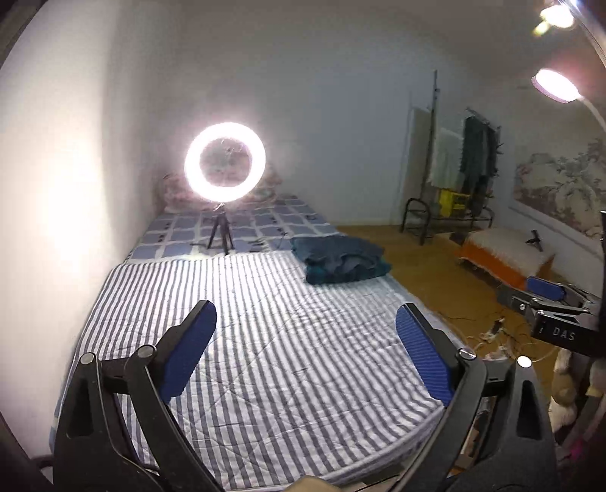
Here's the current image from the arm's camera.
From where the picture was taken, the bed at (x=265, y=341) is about 0.5 m away.
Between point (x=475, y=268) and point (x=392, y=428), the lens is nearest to point (x=392, y=428).
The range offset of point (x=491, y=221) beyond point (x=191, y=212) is 1.2 m.
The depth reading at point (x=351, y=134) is 2.0 m.
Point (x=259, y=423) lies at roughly 0.3 m from the camera.
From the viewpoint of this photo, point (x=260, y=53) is 1.4 m away.
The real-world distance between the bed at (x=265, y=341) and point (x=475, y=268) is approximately 2.0 m.
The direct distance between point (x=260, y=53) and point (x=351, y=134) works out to 1.1 m.
